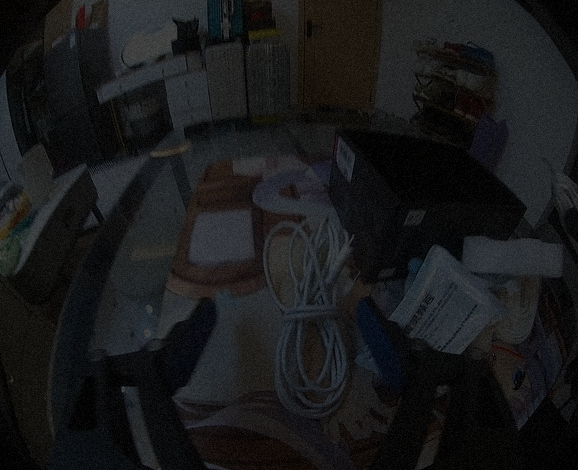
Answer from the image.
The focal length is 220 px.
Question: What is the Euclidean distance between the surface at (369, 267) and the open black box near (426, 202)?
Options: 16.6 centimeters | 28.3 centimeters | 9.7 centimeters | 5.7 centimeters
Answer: 5.7 centimeters

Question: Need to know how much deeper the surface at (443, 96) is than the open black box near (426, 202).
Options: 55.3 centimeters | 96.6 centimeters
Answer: 96.6 centimeters

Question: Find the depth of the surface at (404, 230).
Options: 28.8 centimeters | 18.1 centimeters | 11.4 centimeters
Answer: 11.4 centimeters

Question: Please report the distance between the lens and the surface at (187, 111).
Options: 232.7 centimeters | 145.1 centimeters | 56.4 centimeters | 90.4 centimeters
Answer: 145.1 centimeters

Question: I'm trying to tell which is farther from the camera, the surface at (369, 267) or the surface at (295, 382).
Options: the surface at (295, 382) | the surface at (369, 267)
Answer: the surface at (369, 267)

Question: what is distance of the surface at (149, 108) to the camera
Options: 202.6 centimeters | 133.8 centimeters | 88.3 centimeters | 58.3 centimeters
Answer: 133.8 centimeters

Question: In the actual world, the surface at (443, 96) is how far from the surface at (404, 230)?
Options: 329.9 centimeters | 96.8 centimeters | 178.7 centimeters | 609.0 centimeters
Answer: 178.7 centimeters

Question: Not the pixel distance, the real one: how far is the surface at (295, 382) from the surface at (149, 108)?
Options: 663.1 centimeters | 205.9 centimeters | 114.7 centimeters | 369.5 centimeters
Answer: 205.9 centimeters

